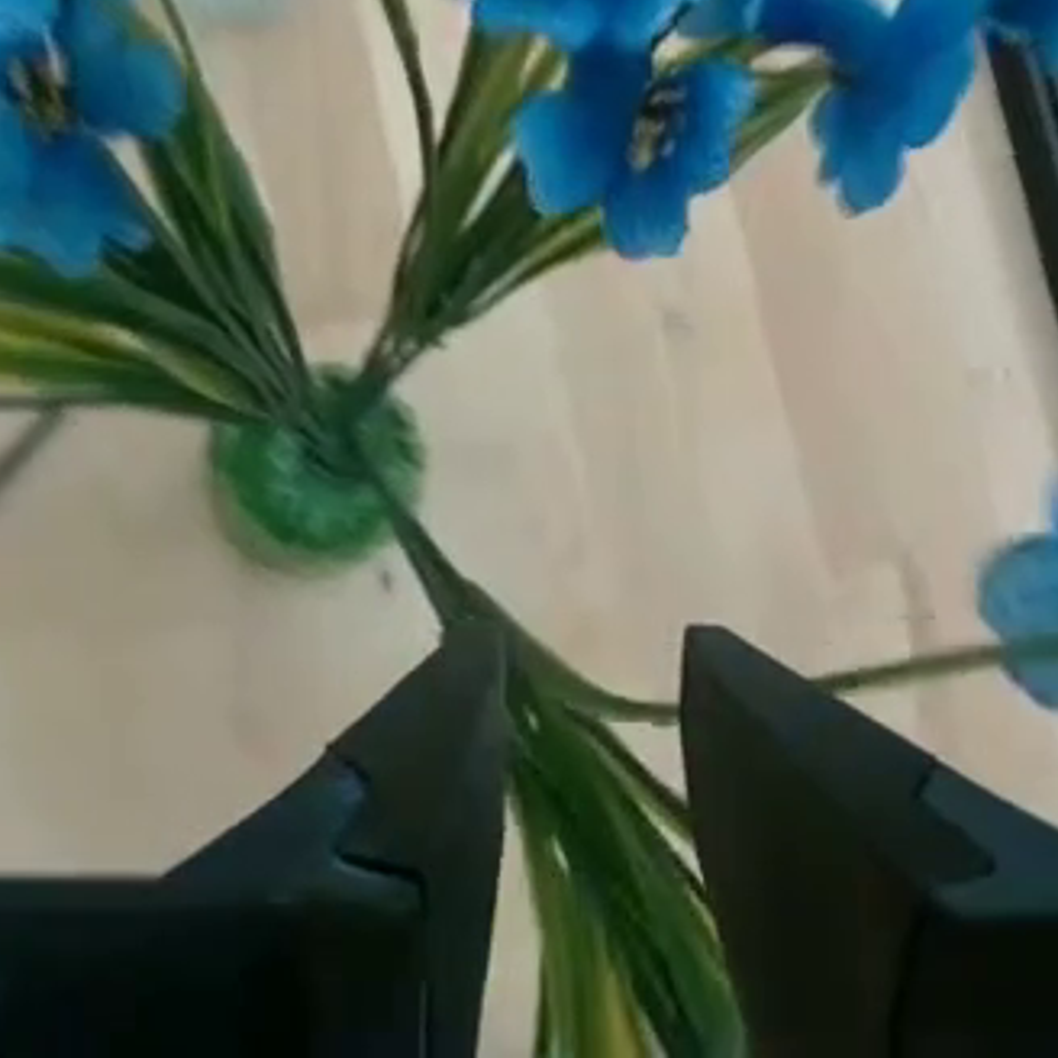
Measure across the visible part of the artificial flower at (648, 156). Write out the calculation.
Real span: about 2.8 cm
Endpoints: (518, 143), (730, 165)
Apparent span = sqrt((730 - 518)^2 + (165 - 143)^2) = 213 px
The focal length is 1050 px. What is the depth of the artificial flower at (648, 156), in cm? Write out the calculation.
Distance from the camera = focal length * real span / apparent span = 1050 * 2.8 / 213 = 13.8 cm
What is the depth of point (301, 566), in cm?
34.9
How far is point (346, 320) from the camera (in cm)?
36.8
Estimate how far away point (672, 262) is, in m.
0.416
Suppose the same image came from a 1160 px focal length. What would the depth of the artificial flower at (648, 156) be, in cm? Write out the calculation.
Distance from the camera = focal length * real span / apparent span = 1160 * 2.8 / 213 = 15.2 cm
